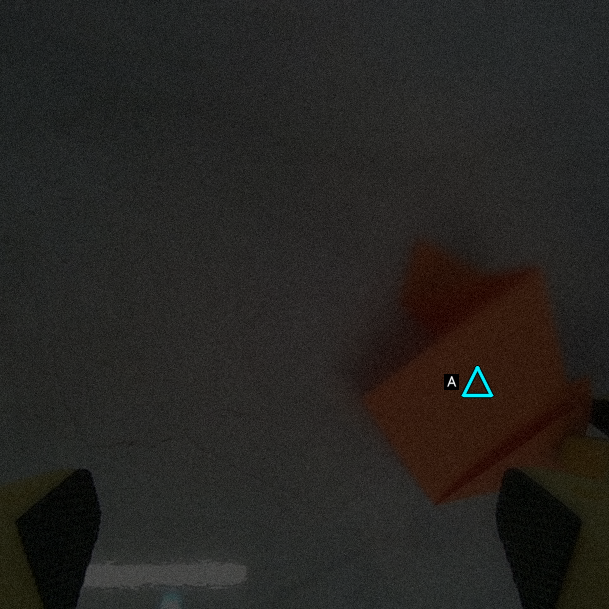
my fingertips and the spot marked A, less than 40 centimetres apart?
Yes
